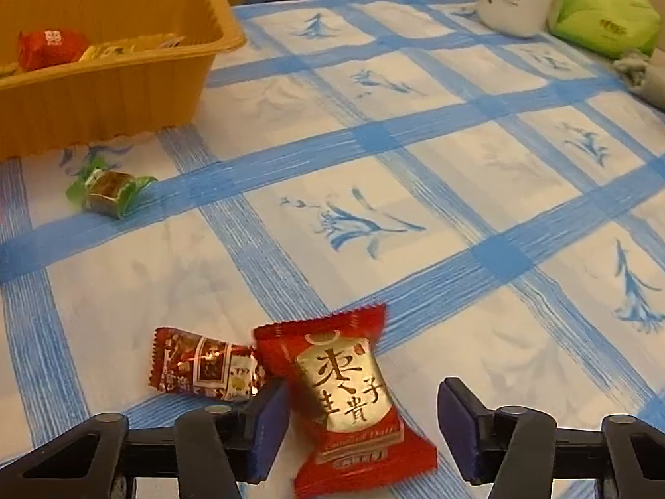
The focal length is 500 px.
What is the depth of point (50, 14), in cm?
32.2
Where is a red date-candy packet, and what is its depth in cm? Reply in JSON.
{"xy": [363, 443], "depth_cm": 15.3}
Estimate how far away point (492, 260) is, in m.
0.253
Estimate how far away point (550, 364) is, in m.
0.215
